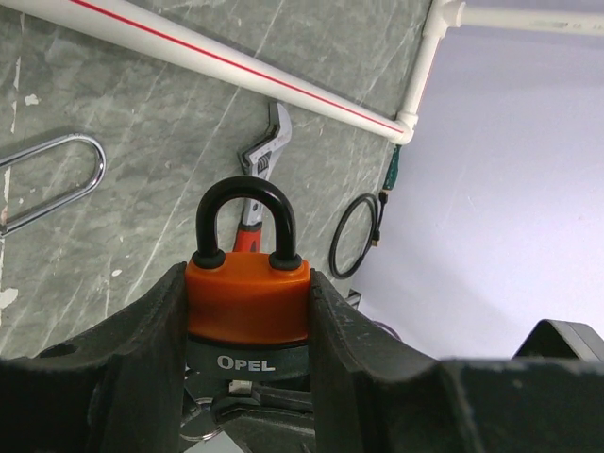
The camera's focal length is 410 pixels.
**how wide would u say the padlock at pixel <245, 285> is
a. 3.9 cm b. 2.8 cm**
a

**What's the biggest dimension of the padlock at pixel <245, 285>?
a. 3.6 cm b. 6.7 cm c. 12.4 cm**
b

